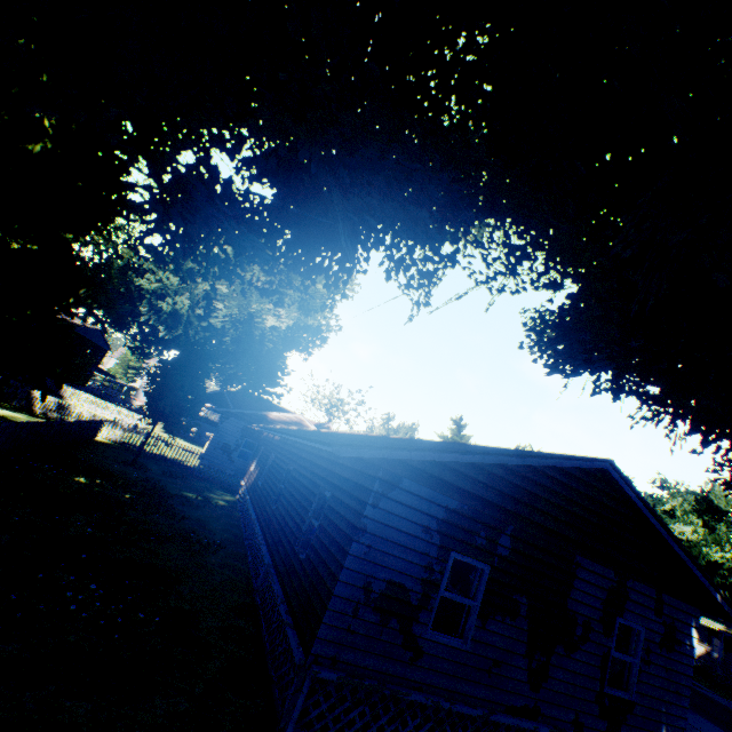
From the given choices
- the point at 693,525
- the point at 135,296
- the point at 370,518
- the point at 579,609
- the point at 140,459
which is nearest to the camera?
the point at 370,518

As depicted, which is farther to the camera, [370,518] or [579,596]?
[579,596]

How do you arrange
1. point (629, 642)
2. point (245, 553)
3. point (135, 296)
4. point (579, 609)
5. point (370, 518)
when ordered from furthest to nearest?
point (135, 296) → point (245, 553) → point (629, 642) → point (579, 609) → point (370, 518)

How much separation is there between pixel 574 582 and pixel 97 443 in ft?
81.7

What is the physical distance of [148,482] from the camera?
709 inches

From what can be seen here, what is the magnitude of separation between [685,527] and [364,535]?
6163cm

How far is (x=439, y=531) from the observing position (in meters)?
7.34

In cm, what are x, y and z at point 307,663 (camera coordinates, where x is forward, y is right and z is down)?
(613, -99, 499)

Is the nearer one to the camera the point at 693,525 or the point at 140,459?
the point at 140,459

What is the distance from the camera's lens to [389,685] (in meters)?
6.53

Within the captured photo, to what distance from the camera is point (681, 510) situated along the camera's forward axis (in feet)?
166

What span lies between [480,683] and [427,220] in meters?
8.68

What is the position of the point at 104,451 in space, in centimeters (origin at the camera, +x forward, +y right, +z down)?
(2064, -1474, 481)

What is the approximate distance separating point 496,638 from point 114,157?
18.4 meters

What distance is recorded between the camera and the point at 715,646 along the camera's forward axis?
38594 millimetres

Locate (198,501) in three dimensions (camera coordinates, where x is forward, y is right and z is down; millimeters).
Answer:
(18438, -8441, 6828)

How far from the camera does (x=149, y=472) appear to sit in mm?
20031

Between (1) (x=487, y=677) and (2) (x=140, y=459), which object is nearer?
(1) (x=487, y=677)

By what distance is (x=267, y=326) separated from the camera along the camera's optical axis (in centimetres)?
3956

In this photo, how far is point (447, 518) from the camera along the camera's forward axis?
24.4ft

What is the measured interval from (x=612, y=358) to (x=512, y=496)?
7362mm

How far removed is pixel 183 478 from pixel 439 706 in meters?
20.0

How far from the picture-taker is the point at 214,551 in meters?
12.5
